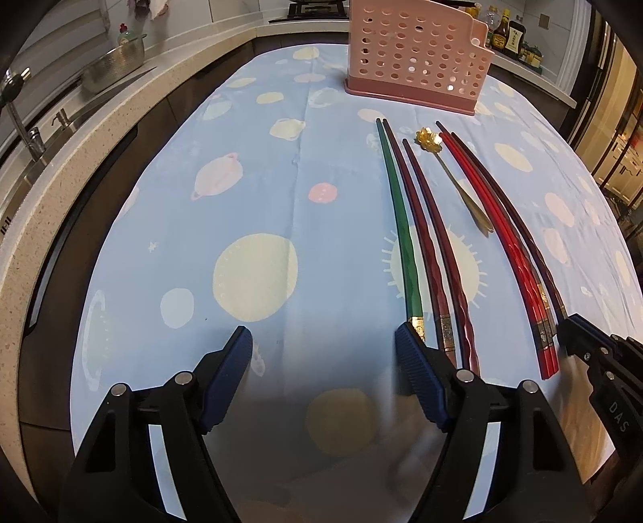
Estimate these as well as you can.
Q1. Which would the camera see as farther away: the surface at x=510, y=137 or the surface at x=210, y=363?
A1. the surface at x=510, y=137

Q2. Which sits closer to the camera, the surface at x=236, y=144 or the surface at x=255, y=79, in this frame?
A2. the surface at x=236, y=144

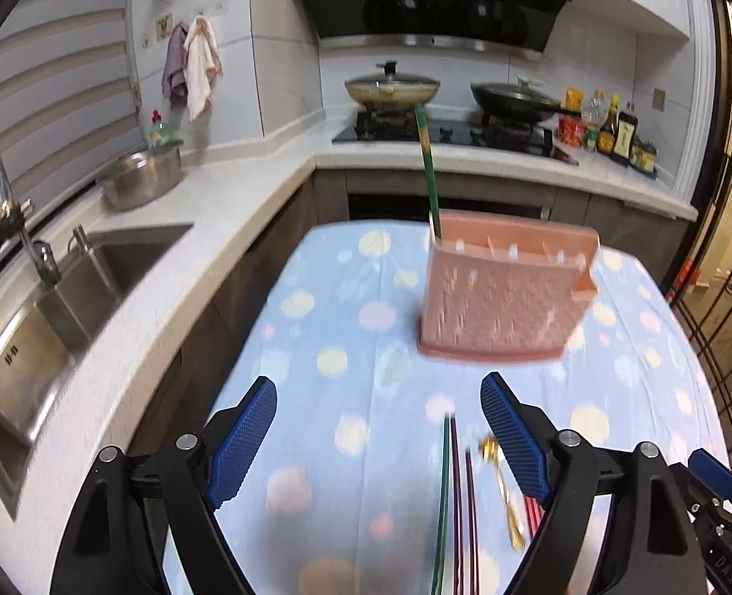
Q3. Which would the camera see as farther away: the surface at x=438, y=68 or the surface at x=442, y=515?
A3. the surface at x=438, y=68

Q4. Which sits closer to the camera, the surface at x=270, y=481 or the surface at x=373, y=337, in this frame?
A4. the surface at x=270, y=481

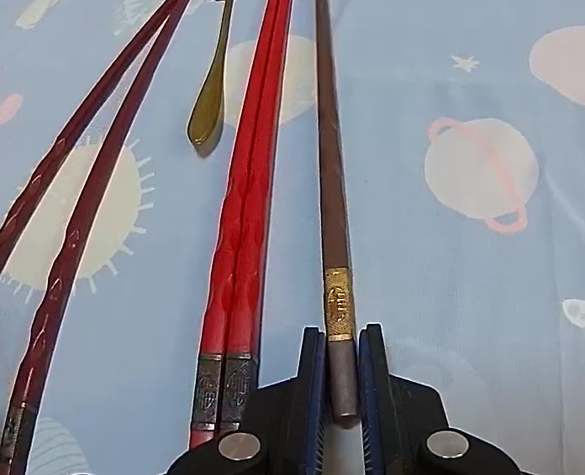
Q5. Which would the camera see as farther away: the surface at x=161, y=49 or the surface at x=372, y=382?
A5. the surface at x=161, y=49

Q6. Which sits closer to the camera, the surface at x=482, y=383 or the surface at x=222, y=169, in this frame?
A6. the surface at x=482, y=383

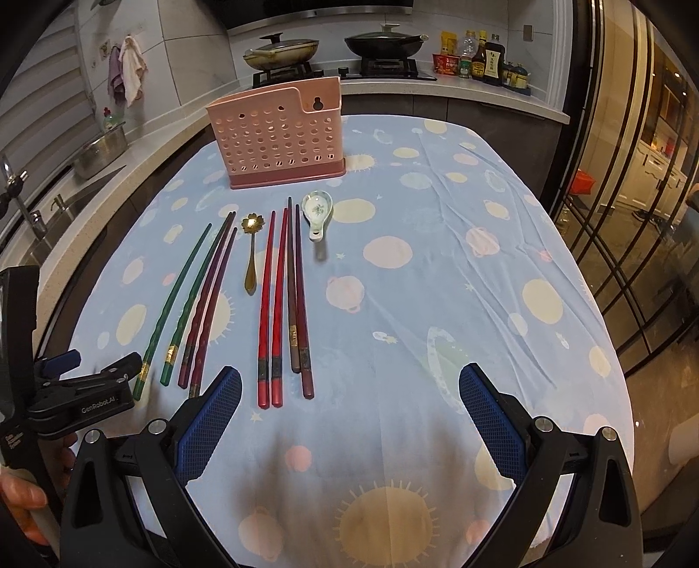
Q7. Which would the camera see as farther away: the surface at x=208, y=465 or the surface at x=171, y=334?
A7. the surface at x=171, y=334

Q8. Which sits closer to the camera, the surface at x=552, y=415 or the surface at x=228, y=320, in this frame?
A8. the surface at x=552, y=415

